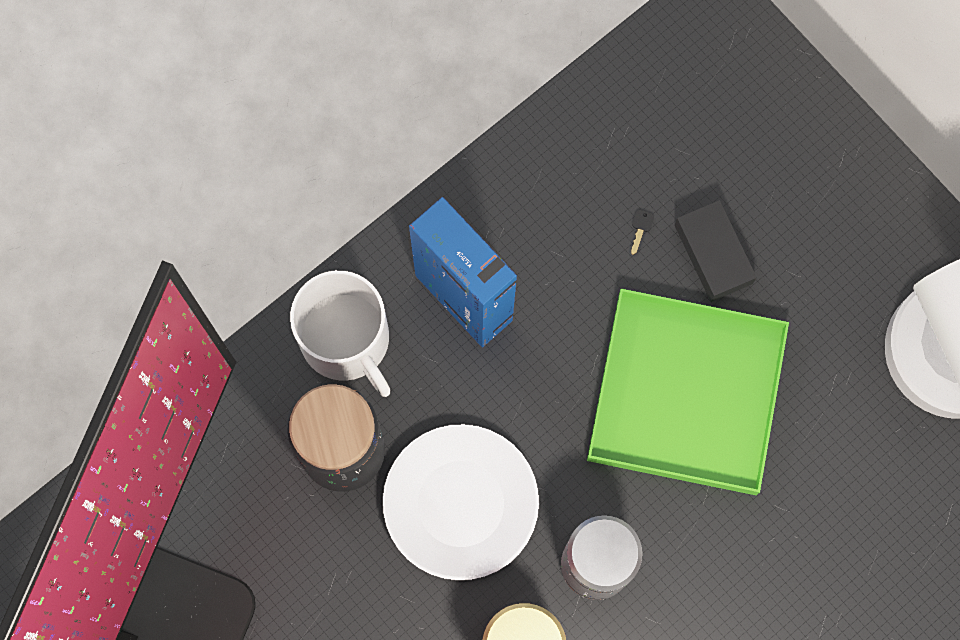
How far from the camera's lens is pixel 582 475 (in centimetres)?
171.4

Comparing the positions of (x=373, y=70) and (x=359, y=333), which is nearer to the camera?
(x=359, y=333)

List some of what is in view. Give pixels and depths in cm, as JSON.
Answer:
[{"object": "mug", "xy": [342, 327], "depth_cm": 174.0}, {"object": "key", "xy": [641, 226], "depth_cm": 176.5}]

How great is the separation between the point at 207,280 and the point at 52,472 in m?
0.36

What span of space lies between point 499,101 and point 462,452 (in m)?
1.14

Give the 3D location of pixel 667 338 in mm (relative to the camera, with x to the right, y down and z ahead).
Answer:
(181, 18, 1740)

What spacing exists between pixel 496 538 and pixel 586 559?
0.14 meters

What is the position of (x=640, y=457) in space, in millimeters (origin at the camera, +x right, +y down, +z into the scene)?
(153, 131, 1714)

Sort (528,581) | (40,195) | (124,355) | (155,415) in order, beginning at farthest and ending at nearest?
(40,195), (528,581), (155,415), (124,355)

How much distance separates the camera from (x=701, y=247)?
1736mm

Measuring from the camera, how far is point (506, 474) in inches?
67.08

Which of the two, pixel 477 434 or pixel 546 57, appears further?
pixel 546 57

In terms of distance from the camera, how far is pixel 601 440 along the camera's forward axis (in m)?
1.72

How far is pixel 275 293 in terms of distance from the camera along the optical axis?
2680 mm

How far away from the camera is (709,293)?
1.74 meters

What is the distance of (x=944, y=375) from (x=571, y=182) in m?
0.40

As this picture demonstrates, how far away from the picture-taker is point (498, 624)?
5.163 ft

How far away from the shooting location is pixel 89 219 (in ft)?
8.87
